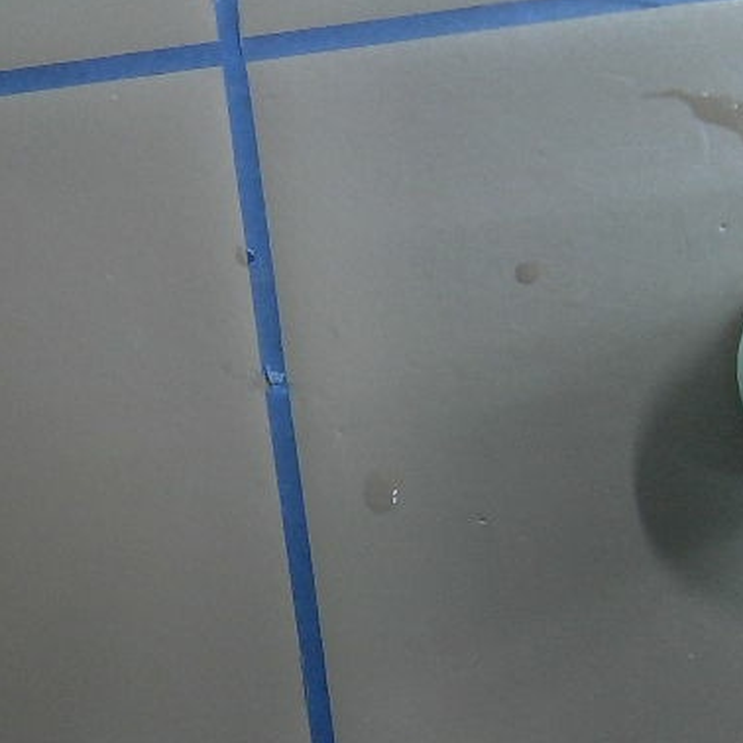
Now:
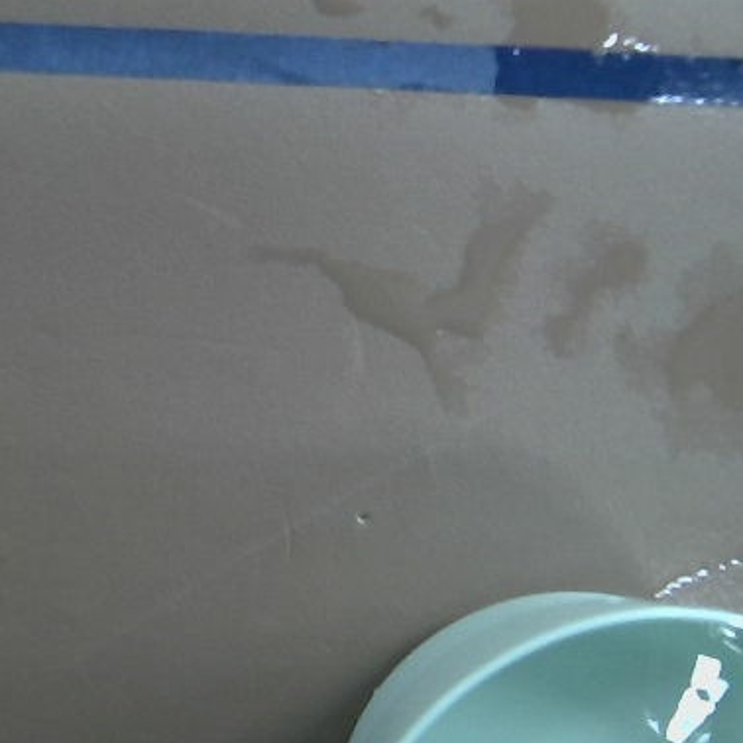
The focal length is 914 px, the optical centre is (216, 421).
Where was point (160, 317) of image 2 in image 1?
[600, 137]
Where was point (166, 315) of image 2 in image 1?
[603, 135]
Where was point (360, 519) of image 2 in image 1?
[721, 228]
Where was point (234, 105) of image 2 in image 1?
[622, 23]
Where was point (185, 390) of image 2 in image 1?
[618, 173]
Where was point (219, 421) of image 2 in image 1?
[638, 187]
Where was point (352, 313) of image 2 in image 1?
[699, 119]
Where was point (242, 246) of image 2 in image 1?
[637, 94]
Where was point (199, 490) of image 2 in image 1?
[633, 225]
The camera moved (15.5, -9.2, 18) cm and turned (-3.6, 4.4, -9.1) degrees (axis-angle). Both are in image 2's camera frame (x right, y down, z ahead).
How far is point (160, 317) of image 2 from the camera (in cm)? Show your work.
Match in image 1: (600, 137)
Lens distortion: small
Without the rotation = (600, 137) rotated by (3.6, -4.4, 9.1) degrees = (570, 141)
Parallax in x = 570 - 160 = 410 px
Pixels from centre = 570 - 216 = 354 px
Depth = (focal length * move right - pixels from centre * move ahead) / parallax = (914 * 15.5 - 354 * 18) / 410 = (14167 - 6372) / 410 = 7795 / 410 = 19.0 cm
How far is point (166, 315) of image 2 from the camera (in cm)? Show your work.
Match in image 1: (603, 135)
Lens distortion: small
Without the rotation = (603, 135) rotated by (3.6, -4.4, 9.1) degrees = (573, 140)
Parallax in x = 573 - 166 = 407 px
Pixels from centre = 573 - 216 = 357 px
Depth = (focal length * move right - pixels from centre * move ahead) / parallax = (914 * 15.5 - 357 * 18) / 407 = (14167 - 6426) / 407 = 7741 / 407 = 19.0 cm
